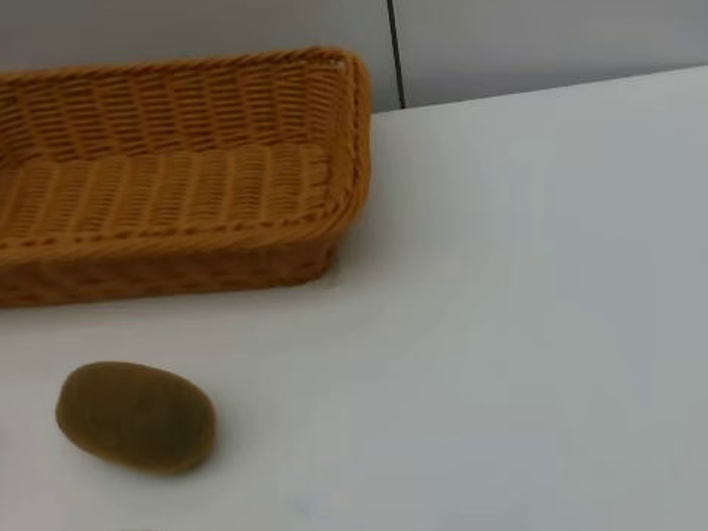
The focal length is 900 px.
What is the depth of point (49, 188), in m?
0.627
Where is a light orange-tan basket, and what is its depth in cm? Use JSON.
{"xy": [200, 173], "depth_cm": 62.9}
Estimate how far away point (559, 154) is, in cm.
62.7
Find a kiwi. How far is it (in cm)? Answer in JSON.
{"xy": [140, 418], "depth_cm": 43.0}
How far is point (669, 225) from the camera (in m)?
0.566
